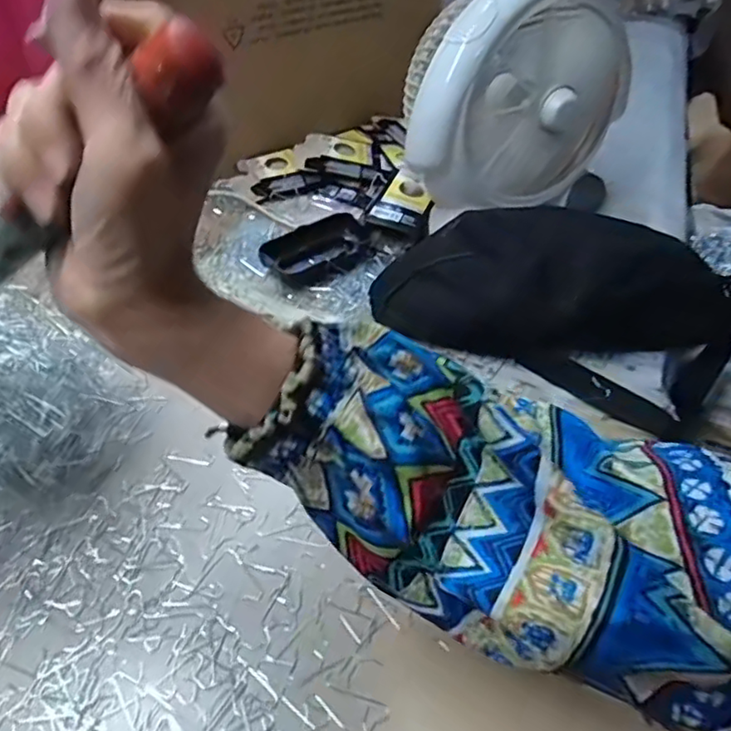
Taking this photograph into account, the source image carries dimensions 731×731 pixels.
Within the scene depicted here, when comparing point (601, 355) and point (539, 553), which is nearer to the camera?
point (539, 553)

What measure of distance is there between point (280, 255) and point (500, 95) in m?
0.270

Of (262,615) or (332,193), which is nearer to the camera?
(262,615)

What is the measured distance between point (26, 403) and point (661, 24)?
3.919 ft

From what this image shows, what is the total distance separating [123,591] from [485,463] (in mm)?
234

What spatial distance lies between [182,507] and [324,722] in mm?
151

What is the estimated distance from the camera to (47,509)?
390mm

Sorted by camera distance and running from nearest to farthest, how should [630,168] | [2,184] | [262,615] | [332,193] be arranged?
[2,184]
[262,615]
[332,193]
[630,168]

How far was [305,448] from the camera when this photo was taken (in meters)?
0.254

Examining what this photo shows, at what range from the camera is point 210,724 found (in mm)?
324

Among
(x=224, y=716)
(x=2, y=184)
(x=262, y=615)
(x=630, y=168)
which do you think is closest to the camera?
(x=2, y=184)

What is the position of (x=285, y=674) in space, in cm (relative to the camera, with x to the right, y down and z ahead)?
(-4.5, 16.6, 34.4)

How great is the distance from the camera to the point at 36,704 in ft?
1.054

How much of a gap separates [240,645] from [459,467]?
0.177 meters

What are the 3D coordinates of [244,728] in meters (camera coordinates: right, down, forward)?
(-0.063, 0.183, 0.324)

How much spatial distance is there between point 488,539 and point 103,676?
0.735ft

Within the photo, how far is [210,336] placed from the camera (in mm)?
234

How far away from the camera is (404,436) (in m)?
0.254

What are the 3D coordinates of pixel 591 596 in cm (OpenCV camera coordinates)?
(8.3, 8.5, 24.2)

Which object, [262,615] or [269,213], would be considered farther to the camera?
[269,213]

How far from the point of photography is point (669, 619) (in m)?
0.235

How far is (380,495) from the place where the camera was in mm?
253

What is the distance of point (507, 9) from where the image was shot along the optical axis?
50.0 cm
